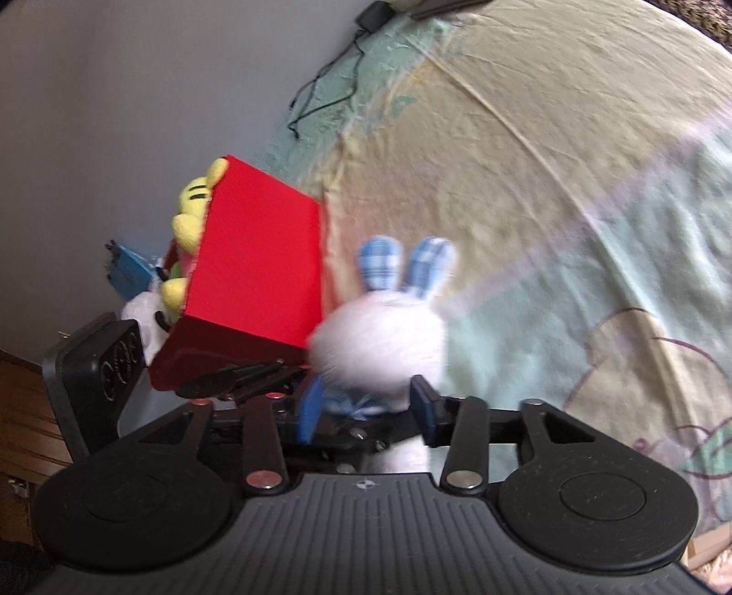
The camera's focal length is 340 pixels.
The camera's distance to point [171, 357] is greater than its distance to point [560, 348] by 12.0 cm.
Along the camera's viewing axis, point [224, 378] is 22.1 cm out.
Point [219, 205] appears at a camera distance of 27.7 cm.
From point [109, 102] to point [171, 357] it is 70.3 cm.
